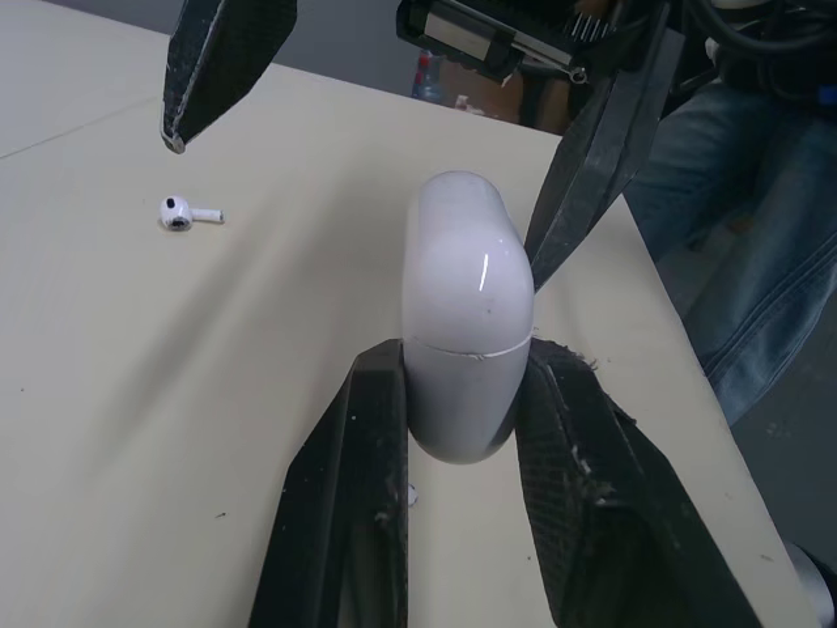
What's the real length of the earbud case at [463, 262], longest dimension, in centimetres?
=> Roughly 5 cm at its longest.
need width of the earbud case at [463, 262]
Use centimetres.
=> Looks like 2 cm.
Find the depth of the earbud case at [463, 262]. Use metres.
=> I'd estimate 0.07 m.
